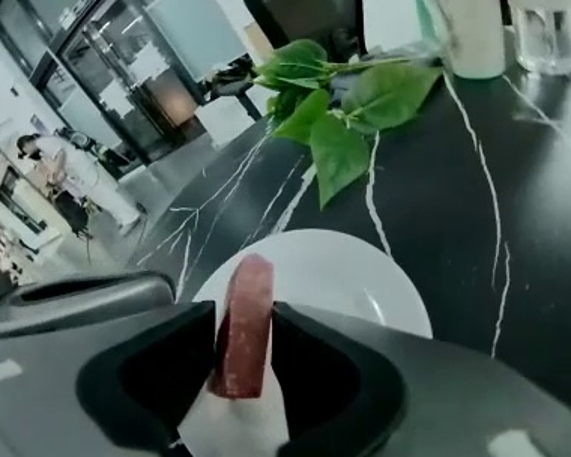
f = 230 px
Where along the depth axis is pixel 181,125, counting from the camera? (in meters) No need to be exact. Number only. -> 3.1
Please determine whether the white plate seen at 353,271 is closer to the camera than pixel 149,81. -> yes
How far is pixel 184,166 from where the picture was taken? (in meters) No need to be exact. Number only. -> 2.6
I'd like the distance from the camera to pixel 110,121. (in meters) No need to be exact. Number only. -> 2.8
How far apart, point to point, are the white plate seen at 353,271 and pixel 149,81? (in meters) No need to be exact. Number only. -> 3.7
Please tell me the depth of pixel 161,62 as seen from the camera. (in meters) No need to be exact. Number only. -> 2.3
Compare pixel 215,221 with pixel 432,254: which one is closer to the camera? -> pixel 432,254
